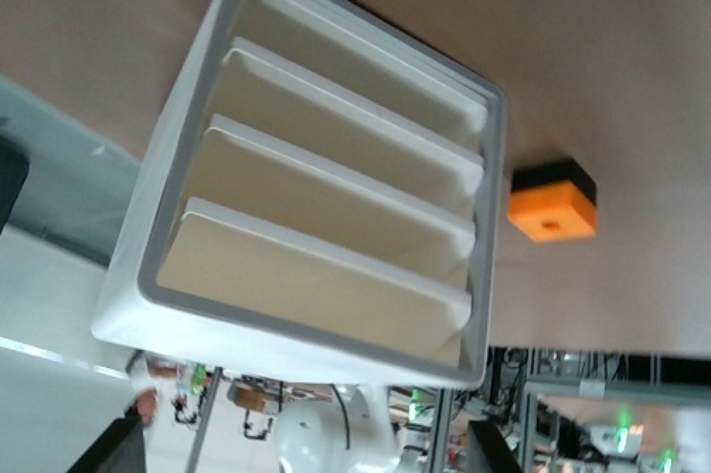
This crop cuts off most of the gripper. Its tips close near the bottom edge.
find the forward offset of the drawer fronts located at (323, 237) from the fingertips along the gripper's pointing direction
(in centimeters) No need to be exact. approx. 27cm
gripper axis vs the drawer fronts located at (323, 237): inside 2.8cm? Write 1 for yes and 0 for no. 0
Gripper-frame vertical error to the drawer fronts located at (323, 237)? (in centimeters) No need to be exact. 4cm up
